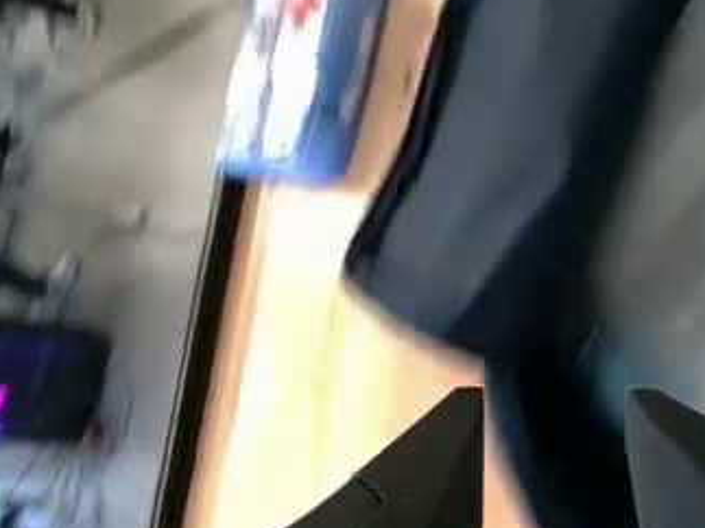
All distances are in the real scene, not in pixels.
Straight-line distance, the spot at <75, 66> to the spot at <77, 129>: 54 cm.
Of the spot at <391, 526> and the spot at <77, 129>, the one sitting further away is the spot at <77, 129>.
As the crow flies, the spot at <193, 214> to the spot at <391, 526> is 301 cm.
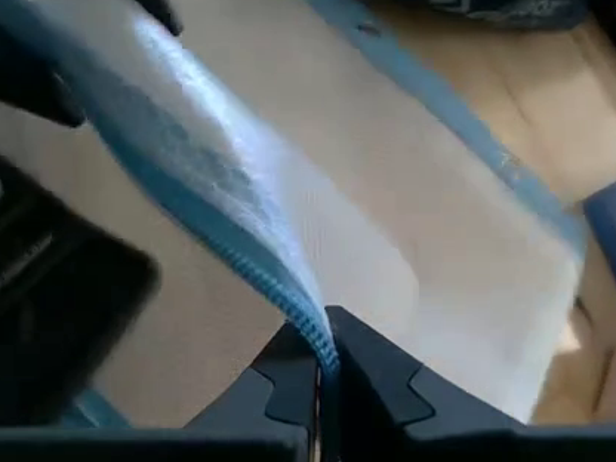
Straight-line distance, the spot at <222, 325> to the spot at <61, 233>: 7 cm.
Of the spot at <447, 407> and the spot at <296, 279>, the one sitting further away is the spot at <296, 279>.
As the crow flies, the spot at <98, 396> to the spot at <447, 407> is 13 cm.
